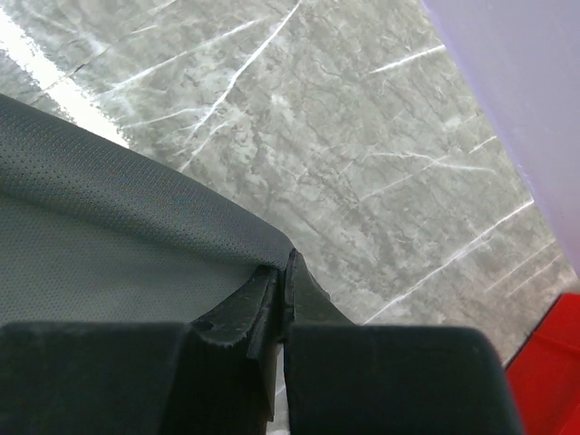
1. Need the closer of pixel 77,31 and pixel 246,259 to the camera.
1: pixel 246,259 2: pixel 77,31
1
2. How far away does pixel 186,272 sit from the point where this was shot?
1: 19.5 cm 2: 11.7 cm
1
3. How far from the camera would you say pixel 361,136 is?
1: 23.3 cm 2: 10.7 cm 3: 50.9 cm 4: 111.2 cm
1
